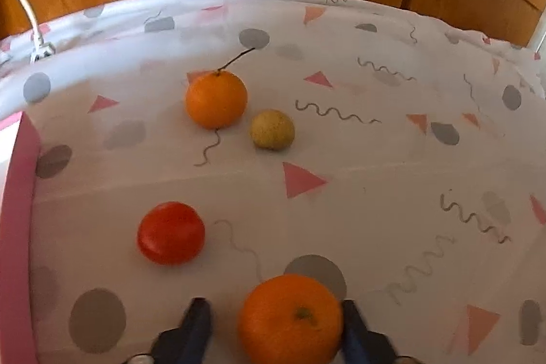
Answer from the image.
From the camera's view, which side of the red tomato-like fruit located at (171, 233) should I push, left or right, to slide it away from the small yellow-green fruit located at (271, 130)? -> right
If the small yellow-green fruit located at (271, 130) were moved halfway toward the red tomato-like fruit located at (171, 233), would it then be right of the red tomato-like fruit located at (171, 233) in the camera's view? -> yes
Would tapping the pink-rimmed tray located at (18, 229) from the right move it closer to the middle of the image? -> no
